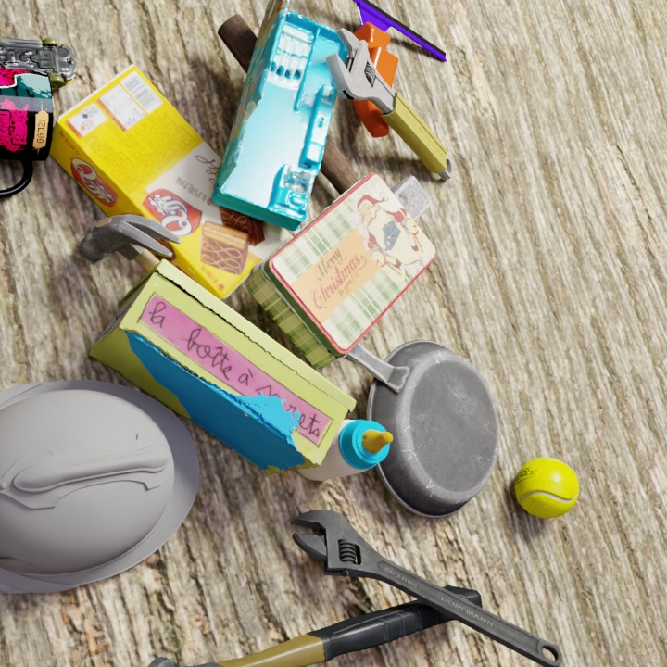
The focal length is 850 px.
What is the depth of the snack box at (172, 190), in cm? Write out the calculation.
Edge pixels: (81, 99), (247, 276)
True size parallel to the image plane ≈ 23.9 cm
Size in the image = √((247 - 81)² + (276 - 99)²) = 243 px
Distance = focal length × true size / size in the image = 850 × 23.9 / 243 = 83.6 cm
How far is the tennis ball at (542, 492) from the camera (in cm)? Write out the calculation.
Edge pixels: (513, 488), (579, 488)
True size parallel to the image plane ≈ 7.2 cm
Size in the image = 579 - 513 = 66 px
Distance = focal length × true size / size in the image = 850 × 7.2 / 66 = 92.7 cm
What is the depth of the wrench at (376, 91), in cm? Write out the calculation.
Edge pixels: (337, 32), (448, 179)
True size parallel to the image plane ≈ 20.0 cm
Size in the image = √((448 - 337)² + (179 - 32)²) = 184 px
Distance = focal length × true size / size in the image = 850 × 20.0 / 184 = 92.4 cm
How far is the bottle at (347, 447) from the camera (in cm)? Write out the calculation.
Edge pixels: (376, 421), (320, 481)
True size parallel to the image plane ≈ 7.6 cm
Size in the image = √((376 - 320)² + (481 - 421)²) = 82 px
Distance = focal length × true size / size in the image = 850 × 7.6 / 82 = 78.8 cm
